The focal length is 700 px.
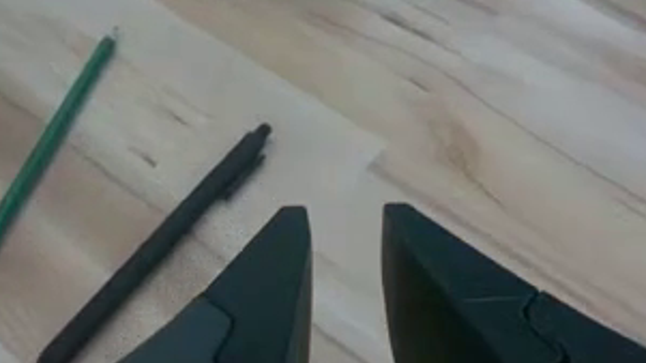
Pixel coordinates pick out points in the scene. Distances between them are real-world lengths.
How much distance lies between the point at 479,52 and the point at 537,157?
7.4cm

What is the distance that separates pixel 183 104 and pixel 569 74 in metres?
0.210

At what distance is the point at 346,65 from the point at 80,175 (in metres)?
0.146

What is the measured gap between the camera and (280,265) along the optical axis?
83 millimetres

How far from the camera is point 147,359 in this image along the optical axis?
62 mm

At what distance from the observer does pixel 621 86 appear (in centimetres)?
38.3

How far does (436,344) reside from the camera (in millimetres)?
82

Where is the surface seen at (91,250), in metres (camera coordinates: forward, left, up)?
(0.276, 0.092, -0.027)

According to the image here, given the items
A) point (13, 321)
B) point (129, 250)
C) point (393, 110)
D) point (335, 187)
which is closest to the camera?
point (13, 321)

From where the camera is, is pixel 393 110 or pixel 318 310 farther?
pixel 393 110

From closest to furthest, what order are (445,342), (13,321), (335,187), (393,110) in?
(445,342)
(13,321)
(335,187)
(393,110)

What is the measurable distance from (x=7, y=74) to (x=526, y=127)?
257mm

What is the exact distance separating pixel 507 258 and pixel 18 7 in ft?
0.898

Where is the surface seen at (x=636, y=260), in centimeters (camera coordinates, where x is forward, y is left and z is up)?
(31.3, -13.4, -3.3)

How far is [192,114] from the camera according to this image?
0.326 metres

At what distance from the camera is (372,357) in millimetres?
268

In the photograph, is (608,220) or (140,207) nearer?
(140,207)

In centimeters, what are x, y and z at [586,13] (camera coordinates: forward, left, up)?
(42.1, -15.8, 10.1)

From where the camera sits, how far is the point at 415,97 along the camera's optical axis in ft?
1.165

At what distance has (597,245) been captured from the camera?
315 mm

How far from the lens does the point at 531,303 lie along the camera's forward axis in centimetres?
7.5

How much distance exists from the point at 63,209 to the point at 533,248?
0.653ft

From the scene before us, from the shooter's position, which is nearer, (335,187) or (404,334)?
(404,334)
